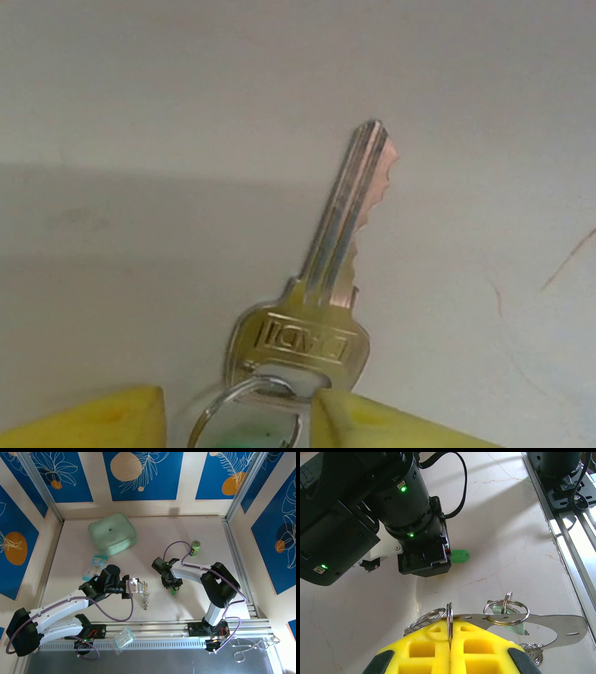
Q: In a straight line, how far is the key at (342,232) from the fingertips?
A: Roughly 3.5 centimetres
